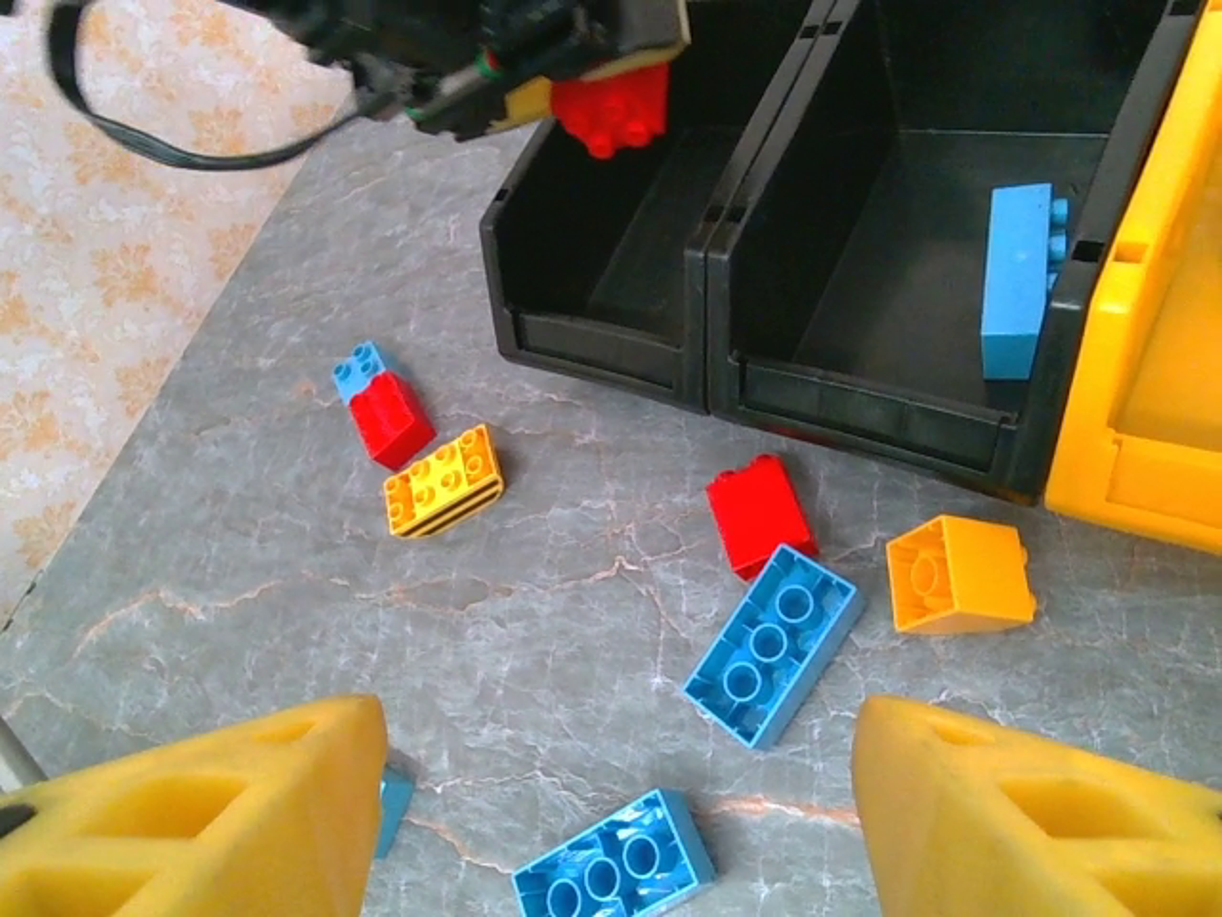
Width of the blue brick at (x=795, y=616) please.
0.034 m
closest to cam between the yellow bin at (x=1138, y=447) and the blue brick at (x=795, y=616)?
the yellow bin
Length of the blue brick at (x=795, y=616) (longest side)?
0.065 m
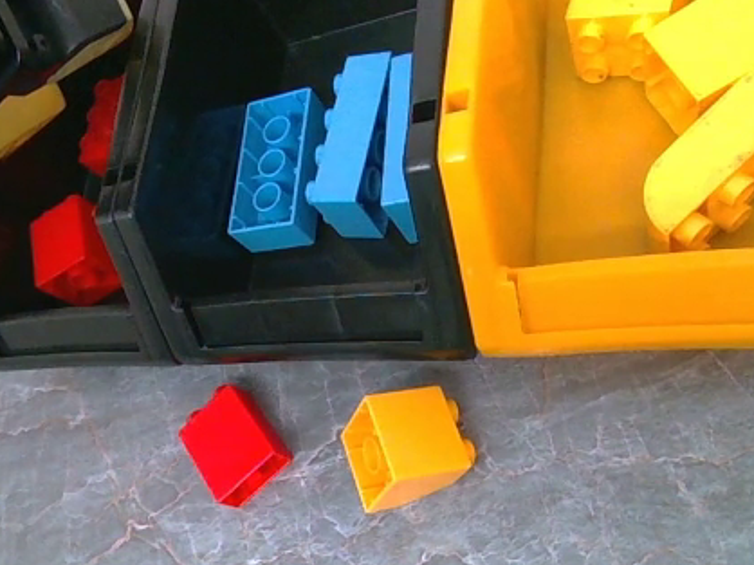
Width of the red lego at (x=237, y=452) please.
0.034 m
